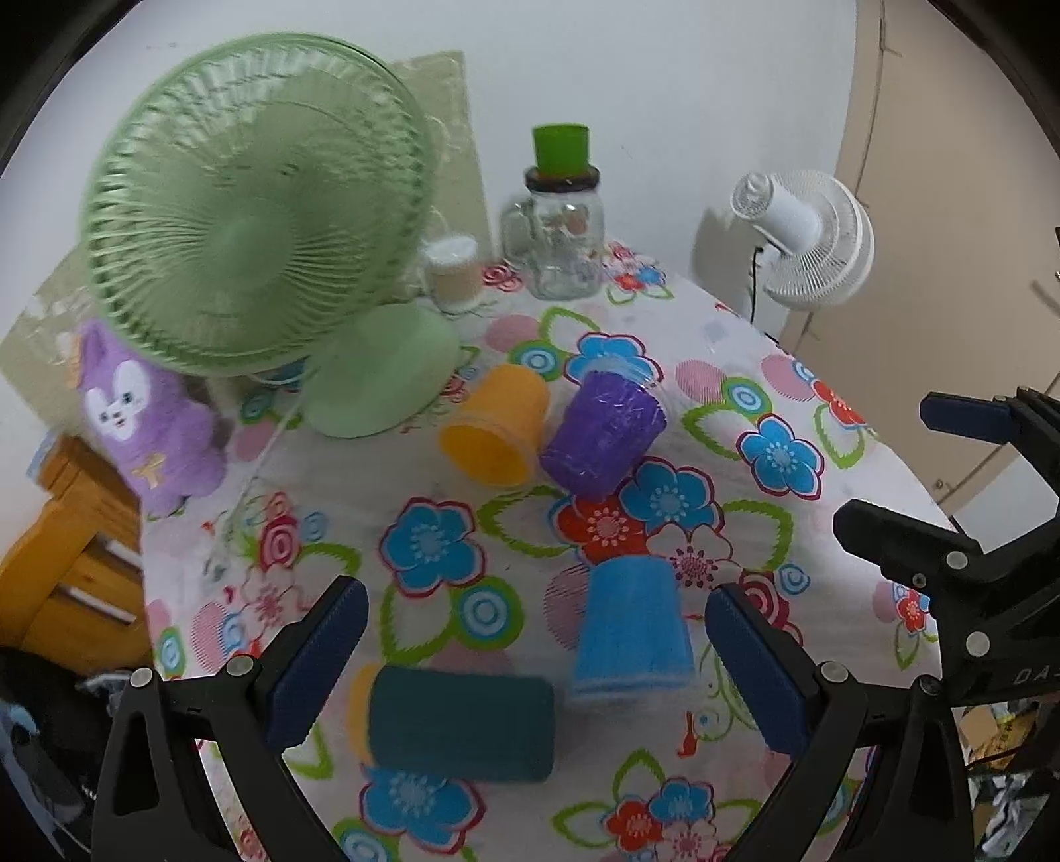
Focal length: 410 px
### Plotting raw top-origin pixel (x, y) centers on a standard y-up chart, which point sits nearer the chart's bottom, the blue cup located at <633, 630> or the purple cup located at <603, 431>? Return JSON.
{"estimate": "the purple cup"}

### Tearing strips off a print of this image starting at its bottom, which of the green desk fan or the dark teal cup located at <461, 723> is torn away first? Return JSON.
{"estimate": "the dark teal cup"}

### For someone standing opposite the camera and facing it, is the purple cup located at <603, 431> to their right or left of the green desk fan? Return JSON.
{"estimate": "left"}

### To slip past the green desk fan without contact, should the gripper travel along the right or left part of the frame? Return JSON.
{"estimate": "right"}

